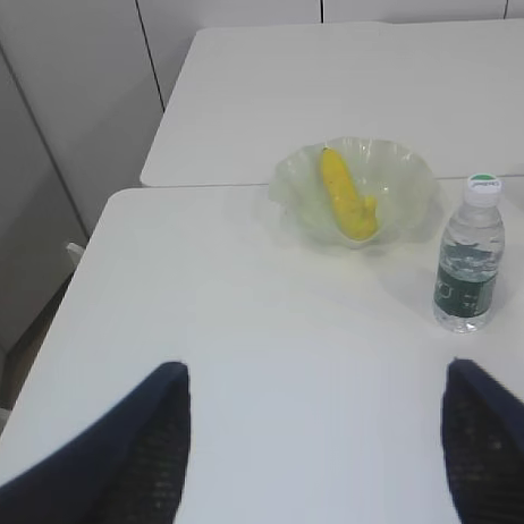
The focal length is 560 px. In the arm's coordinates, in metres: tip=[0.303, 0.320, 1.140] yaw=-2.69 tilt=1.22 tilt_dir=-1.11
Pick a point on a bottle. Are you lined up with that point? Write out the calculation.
Bottle: pixel (472, 243)
Where the gripper would land, going straight down: below the image
Offset right in the image ≈ 0.146 m
Offset up in the image ≈ 0.335 m
Image right, in the arm's axes = (cos(yaw), sin(yaw)) = (cos(-2.69), sin(-2.69)) = (-0.900, -0.436)
Image up, in the arm's axes = (-sin(yaw), cos(yaw)) = (0.436, -0.900)
Move = offset right × image right + offset up × image up = 0.146 × (-0.900, -0.436) + 0.335 × (0.436, -0.900) = (0.015, -0.365) m
Target = tip + move = (0.303, 0.320) + (0.015, -0.365) = (0.318, -0.045) m
Distance to move = √(0.015² + (-0.365)²) = 0.365 m
Lined up (within 0.02 m)? 0.365 ≥ 0.02, so no
